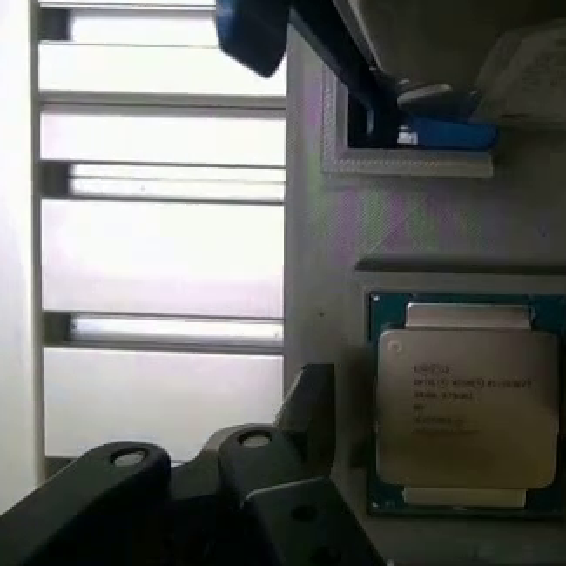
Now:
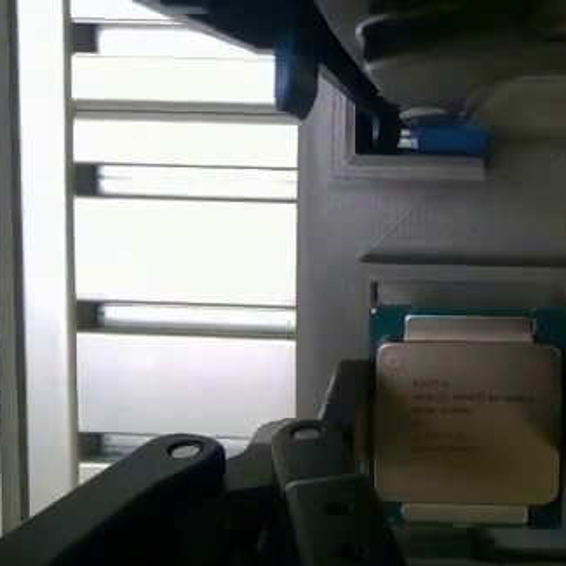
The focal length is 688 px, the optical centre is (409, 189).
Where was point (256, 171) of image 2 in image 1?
[241, 170]
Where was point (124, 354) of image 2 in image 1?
[97, 370]
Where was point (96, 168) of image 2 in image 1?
[67, 166]
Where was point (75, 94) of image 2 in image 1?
[43, 85]
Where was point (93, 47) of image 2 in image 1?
[64, 35]
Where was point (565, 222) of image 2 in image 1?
out of view
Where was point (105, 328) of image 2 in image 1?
[76, 342]
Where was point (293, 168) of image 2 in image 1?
[281, 166]
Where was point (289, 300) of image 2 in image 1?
[277, 311]
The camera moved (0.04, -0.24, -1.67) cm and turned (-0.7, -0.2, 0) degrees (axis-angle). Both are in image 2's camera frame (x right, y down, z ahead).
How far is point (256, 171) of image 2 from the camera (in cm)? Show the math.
Match in image 1: (241, 170)
Lens distortion: small
Corrected for the turn = (241, 170) rotated by (0.7, 0.2, 0) degrees = (243, 162)
Shift in x = 243 - 256 = -13 px
Pixels from centre = 243 - 409 = -166 px
Depth = (focal length * move right - pixels from centre * move ahead) / shift = (688 * 0.04 - (-166) * (-1.67)) / (-13) = (27.52 - 277.22) / (-13) = -249.7 / (-13) = 19.2 cm
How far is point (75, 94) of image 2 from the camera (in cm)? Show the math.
Match in image 1: (43, 85)
Lens distortion: small
Corrected for the turn = (43, 85) rotated by (0.7, 0.2, 0) degrees = (45, 77)
Shift in x = 45 - 75 = -30 px
Pixels from centre = 45 - 409 = -364 px
Depth = (focal length * move right - pixels from centre * move ahead) / shift = (688 * 0.04 - (-364) * (-1.67)) / (-30) = (27.52 - 607.88) / (-30) = -580.36 / (-30) = 19.3 cm
